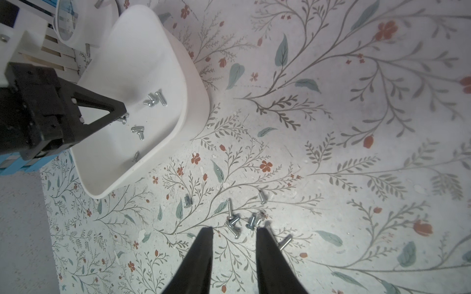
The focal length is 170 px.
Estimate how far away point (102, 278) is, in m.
0.366
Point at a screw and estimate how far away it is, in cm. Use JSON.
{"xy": [236, 233], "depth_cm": 21.4}
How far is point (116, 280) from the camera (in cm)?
34.3
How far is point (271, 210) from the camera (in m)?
0.200
